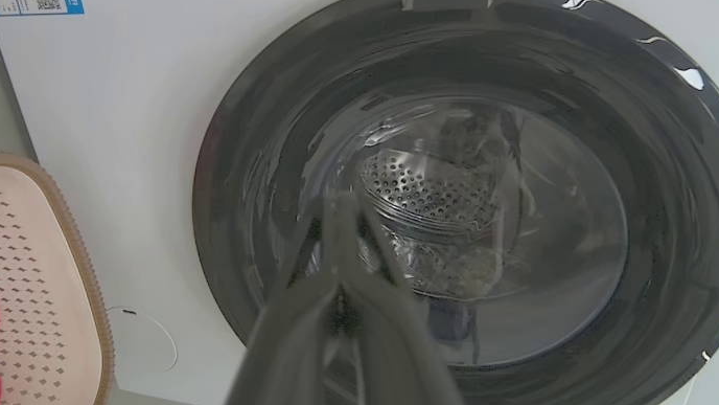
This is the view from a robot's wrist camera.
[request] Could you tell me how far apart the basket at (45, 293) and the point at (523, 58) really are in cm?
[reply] 46.9 cm
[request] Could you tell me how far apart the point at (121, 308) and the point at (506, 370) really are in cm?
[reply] 44.1 cm
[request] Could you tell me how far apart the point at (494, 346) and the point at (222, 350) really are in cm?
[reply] 30.9 cm
